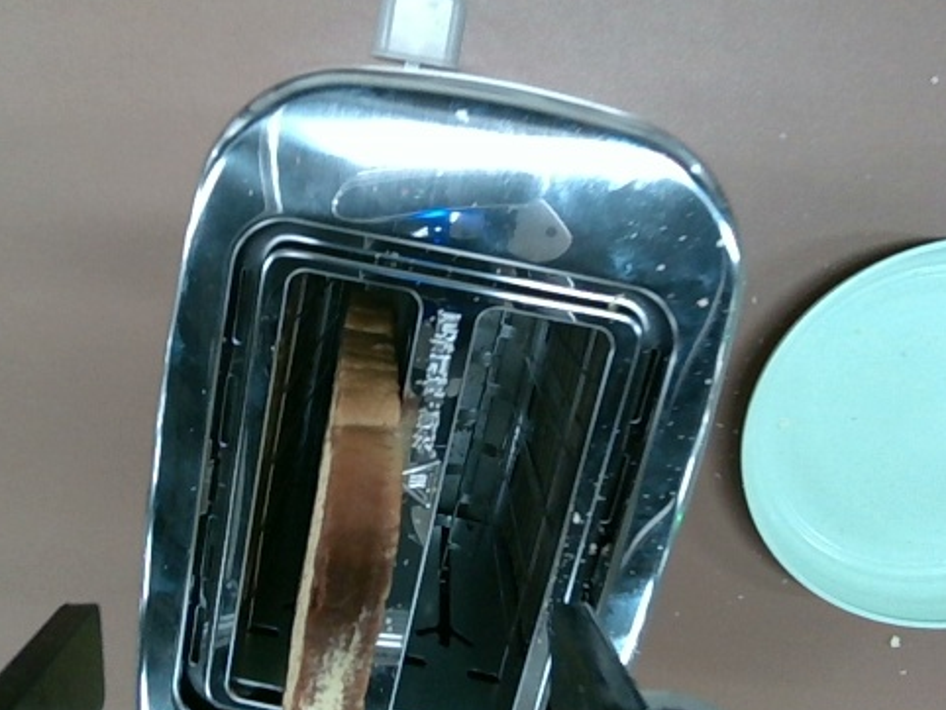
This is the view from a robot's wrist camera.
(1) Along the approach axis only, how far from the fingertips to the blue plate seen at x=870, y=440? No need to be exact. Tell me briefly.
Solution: Approx. 216 mm.
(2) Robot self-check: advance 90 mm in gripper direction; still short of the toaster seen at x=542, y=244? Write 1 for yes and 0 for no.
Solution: 0
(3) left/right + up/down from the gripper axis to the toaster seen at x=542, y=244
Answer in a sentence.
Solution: You'd move 52 mm right and 82 mm up.
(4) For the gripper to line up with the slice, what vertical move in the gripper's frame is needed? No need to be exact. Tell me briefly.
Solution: Looks like 12 mm up.
